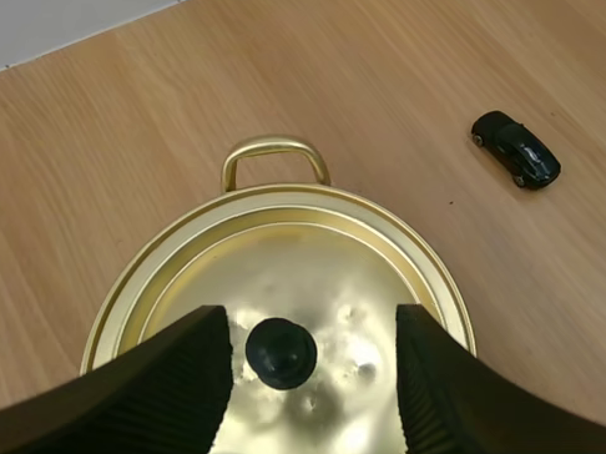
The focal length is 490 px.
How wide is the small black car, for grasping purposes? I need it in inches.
1.1
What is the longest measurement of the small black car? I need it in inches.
2.6
